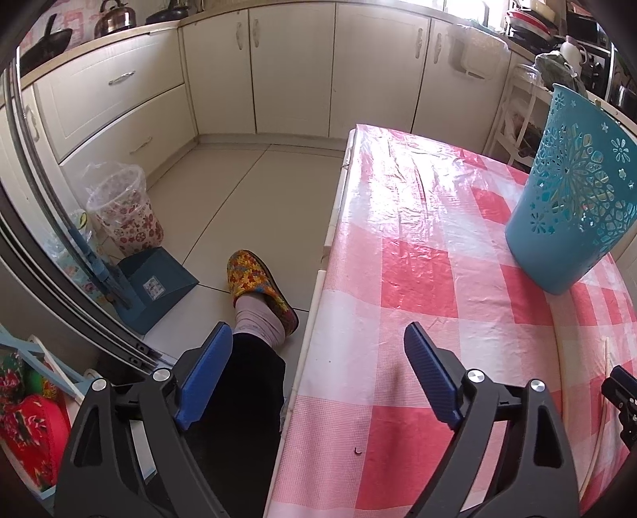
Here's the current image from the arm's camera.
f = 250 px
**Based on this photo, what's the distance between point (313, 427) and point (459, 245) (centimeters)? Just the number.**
16.4

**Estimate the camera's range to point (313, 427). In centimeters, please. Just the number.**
9.0

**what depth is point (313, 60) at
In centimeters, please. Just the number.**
76.7

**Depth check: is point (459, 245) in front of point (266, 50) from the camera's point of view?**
Yes

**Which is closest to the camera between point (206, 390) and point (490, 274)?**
point (206, 390)

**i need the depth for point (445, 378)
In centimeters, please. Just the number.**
7.0

